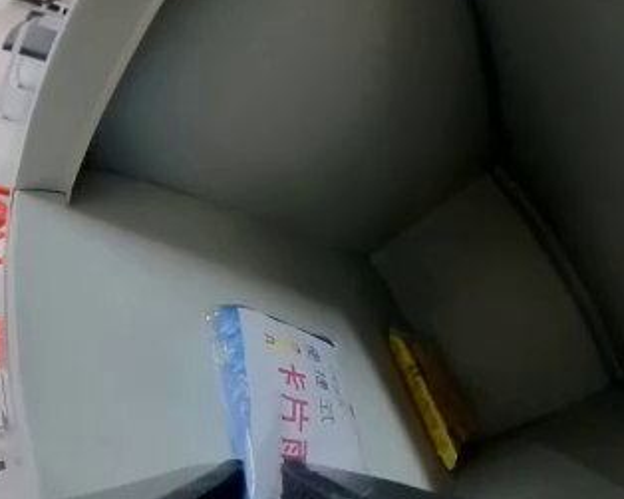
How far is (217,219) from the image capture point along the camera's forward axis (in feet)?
0.643

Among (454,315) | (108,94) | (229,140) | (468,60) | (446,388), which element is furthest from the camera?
(454,315)

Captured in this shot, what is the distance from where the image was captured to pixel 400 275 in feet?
1.330

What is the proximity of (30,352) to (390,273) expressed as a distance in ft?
1.312

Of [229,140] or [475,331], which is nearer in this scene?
[229,140]

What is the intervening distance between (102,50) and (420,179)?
0.297 metres

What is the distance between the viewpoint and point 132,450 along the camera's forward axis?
82mm

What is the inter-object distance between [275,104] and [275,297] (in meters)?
0.117

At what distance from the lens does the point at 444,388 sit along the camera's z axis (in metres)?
0.303

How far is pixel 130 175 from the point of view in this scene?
6.03 inches

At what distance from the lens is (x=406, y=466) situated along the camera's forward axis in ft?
0.624

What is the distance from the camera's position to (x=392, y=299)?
1.318ft

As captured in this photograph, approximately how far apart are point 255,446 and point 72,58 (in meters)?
0.154

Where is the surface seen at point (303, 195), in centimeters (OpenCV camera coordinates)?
(-0.7, -4.4, 24.9)

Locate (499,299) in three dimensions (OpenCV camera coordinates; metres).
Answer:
(0.225, 0.051, 0.334)

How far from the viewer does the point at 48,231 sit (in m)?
0.093

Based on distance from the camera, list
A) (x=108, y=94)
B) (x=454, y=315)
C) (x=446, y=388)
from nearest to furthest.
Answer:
(x=108, y=94) < (x=446, y=388) < (x=454, y=315)

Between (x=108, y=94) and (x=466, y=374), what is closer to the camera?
(x=108, y=94)

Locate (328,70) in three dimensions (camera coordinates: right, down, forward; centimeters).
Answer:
(1.2, -10.2, 16.7)

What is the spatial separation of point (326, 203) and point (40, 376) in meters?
0.247

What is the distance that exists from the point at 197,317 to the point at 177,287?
0.057 feet

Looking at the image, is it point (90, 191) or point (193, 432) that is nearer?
point (193, 432)

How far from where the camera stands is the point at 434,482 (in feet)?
0.675
